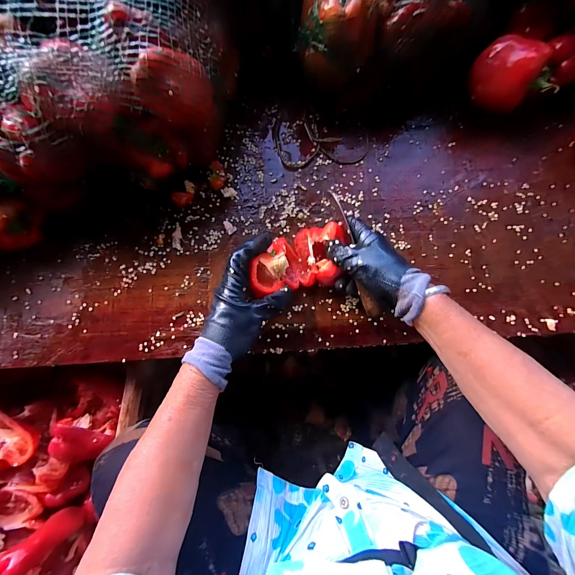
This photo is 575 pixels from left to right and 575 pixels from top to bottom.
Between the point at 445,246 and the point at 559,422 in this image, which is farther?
the point at 445,246

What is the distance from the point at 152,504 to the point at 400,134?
57.0cm

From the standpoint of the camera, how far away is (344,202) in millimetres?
417

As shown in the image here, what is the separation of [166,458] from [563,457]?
13.27 inches

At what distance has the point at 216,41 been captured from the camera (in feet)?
1.090

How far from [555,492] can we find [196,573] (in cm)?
34.6

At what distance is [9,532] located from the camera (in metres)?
0.414

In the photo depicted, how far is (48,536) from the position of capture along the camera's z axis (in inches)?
15.18

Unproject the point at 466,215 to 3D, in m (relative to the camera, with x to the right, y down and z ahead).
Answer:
(0.281, -0.112, 0.420)

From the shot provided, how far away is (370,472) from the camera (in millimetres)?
400

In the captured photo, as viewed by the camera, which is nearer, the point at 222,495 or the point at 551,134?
the point at 222,495

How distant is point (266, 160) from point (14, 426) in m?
0.589

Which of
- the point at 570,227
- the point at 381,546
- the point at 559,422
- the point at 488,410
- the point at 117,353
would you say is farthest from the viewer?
the point at 570,227

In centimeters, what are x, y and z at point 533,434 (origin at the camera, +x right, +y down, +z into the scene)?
(20.9, 12.4, 22.7)

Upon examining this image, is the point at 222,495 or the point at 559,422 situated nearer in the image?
the point at 559,422

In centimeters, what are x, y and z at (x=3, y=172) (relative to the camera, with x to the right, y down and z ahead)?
(-31.1, -12.5, 29.2)

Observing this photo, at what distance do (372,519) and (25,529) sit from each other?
54.0cm

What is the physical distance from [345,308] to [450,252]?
0.610ft

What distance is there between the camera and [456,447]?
0.351 metres

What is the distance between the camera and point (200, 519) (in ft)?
1.000

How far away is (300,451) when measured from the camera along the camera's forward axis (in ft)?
2.245

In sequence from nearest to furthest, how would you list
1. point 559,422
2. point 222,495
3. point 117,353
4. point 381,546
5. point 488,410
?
point 559,422 < point 488,410 < point 381,546 < point 222,495 < point 117,353

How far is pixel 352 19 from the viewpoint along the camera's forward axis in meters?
0.315
